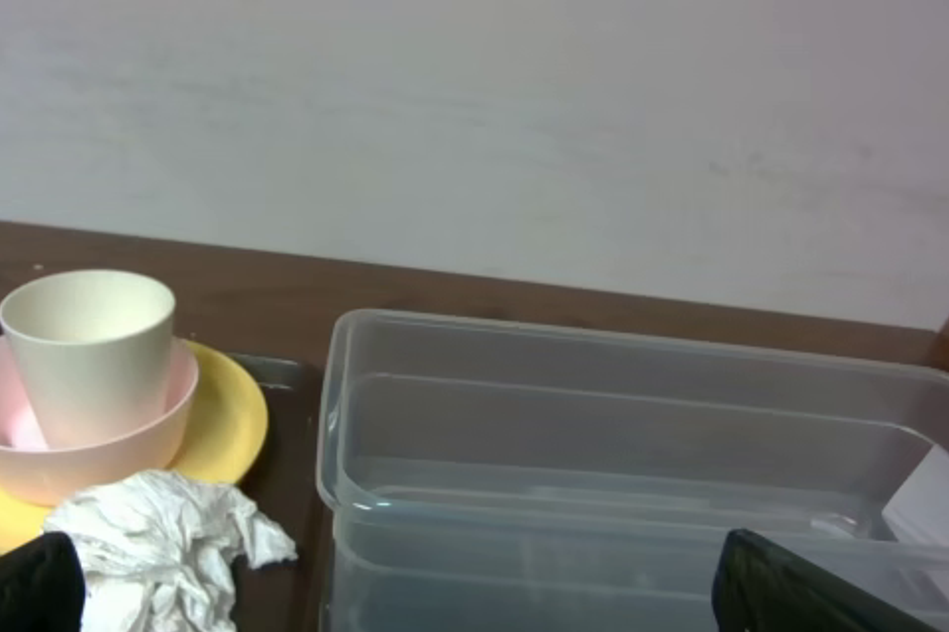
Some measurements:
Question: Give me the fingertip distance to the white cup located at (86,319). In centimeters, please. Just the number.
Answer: 27.1

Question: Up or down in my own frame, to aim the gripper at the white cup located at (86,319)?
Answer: down

